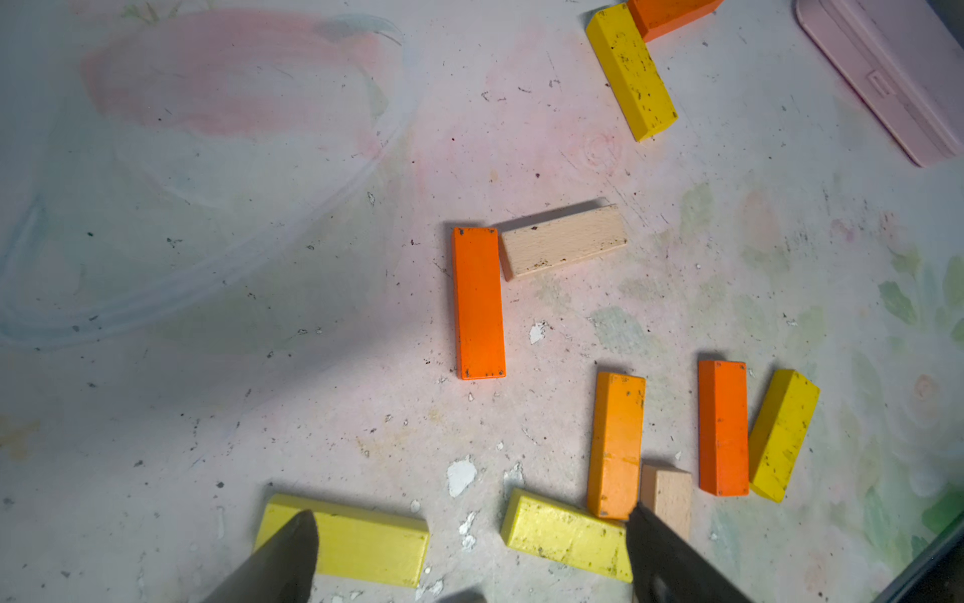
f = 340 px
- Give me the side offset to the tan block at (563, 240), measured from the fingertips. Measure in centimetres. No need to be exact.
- Looks like 6 centimetres right.
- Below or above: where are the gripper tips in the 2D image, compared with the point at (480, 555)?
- In the 2D image, the gripper tips are above the point at (480, 555).
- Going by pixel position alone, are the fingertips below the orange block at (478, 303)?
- Yes.
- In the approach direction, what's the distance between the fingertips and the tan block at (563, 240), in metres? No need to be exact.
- I'd say 0.16 metres.
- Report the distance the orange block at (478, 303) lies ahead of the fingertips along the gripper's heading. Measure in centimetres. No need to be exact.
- Estimated 13 centimetres.
